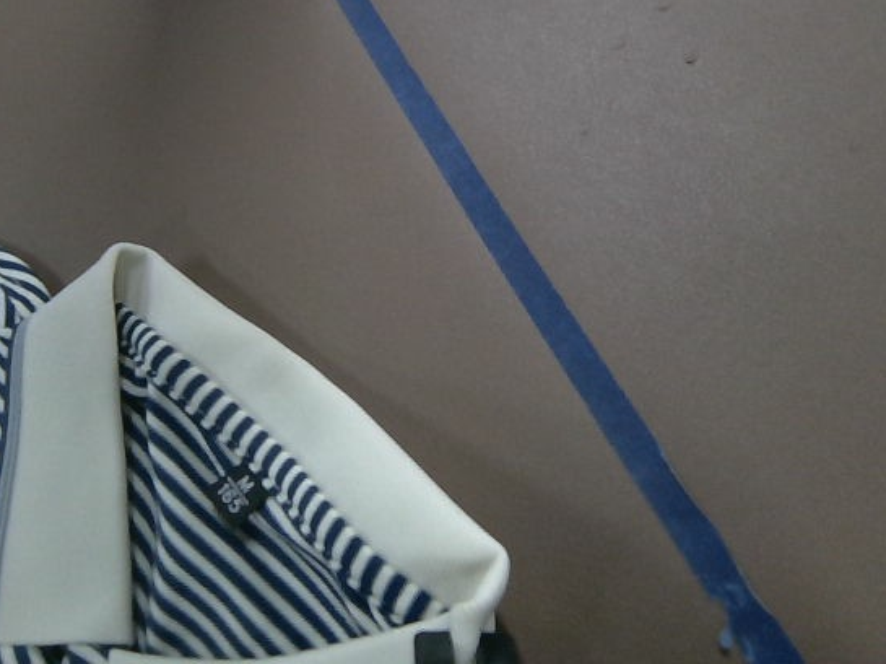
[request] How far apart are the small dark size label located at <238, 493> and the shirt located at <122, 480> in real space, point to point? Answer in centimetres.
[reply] 3.6 cm.
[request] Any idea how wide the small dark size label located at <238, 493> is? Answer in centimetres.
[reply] 1.4 cm.
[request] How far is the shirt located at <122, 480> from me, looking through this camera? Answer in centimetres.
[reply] 20.9 cm.
